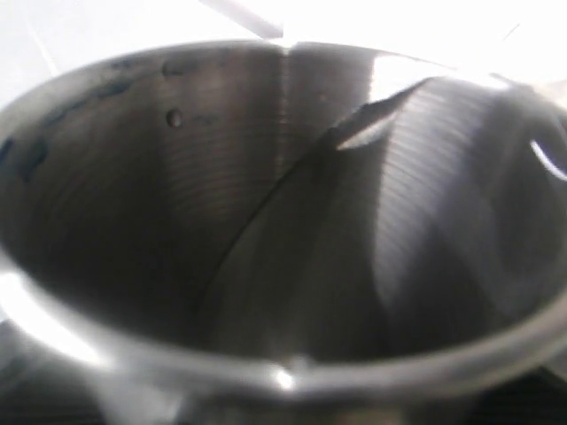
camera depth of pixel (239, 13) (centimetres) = 58.5
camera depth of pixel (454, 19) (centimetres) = 36.6
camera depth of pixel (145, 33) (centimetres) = 48.2
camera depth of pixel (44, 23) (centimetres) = 41.6
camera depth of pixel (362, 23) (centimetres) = 47.5
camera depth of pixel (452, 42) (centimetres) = 36.0
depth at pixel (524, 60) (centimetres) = 30.0
